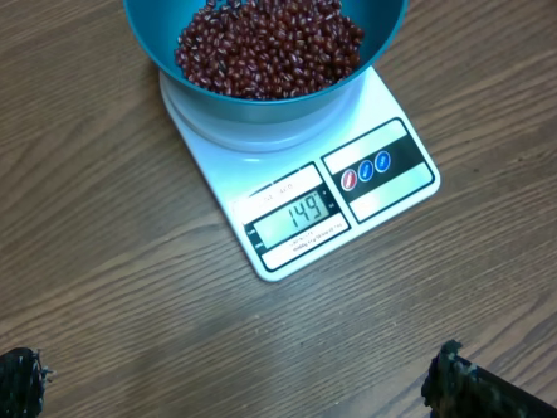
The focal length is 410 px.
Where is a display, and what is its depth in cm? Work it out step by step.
Pixel: (302, 213)
Edge pixels: (259, 236), (323, 201)
Span in pixels = √((323 - 259)² + (236 - 201)²) = 73 px
Actual span ≈ 5.2 cm
Distance from the camera = focal length · actual span / span in pixels = 410 · 5.2 / 73 = 29.2 cm
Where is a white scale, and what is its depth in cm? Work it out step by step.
Pixel: (316, 175)
Edge pixels: (208, 183), (385, 86)
Span in pixels = √((385 - 208)² + (183 - 86)²) = 202 px
Actual span ≈ 15.1 cm
Distance from the camera = focal length · actual span / span in pixels = 410 · 15.1 / 202 = 30.6 cm
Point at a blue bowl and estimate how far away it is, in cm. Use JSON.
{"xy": [159, 19], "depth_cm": 26.7}
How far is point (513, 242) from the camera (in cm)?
30.0
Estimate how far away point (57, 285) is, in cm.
30.4
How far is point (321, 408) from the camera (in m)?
0.280
